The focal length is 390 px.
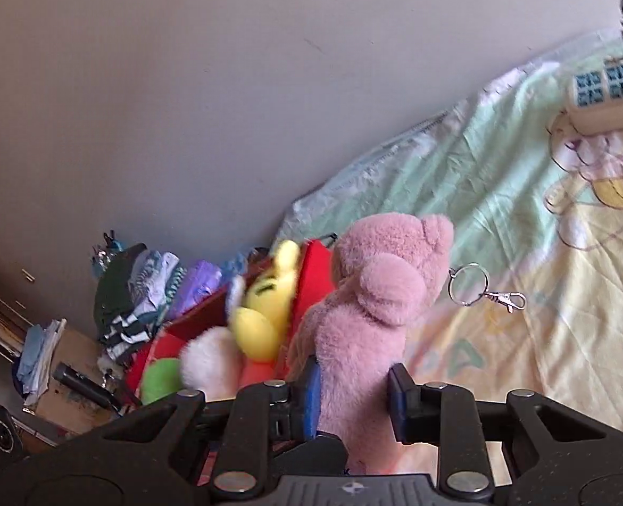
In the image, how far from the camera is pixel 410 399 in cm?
9.6

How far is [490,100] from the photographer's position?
0.510 m

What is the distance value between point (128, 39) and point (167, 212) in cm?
46.8

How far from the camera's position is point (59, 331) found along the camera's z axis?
1.239 meters

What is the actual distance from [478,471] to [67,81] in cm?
102.0

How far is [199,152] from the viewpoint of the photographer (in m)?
0.824

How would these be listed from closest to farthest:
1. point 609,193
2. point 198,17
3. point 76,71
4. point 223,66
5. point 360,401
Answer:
point 360,401, point 609,193, point 198,17, point 223,66, point 76,71

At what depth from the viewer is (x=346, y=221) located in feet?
2.030

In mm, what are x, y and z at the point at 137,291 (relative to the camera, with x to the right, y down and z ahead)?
(-416, 87, 881)

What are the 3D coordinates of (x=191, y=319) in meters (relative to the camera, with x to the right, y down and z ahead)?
(-0.154, 0.083, 0.489)

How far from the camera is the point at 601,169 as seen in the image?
12.29 inches

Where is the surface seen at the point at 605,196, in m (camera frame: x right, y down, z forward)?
(0.271, -0.057, 0.295)

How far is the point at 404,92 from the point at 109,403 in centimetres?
111.2

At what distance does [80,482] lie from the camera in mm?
50

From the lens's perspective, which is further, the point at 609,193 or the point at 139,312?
the point at 139,312

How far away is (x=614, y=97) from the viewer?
1.006ft

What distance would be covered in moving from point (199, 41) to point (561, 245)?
653 mm

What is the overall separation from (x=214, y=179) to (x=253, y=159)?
0.122m

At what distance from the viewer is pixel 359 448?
0.117m

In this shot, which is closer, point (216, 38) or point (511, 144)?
point (511, 144)

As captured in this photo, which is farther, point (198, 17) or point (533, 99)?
point (198, 17)

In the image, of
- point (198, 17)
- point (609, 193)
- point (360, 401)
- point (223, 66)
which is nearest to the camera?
point (360, 401)

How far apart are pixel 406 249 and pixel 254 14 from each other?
59.1 cm
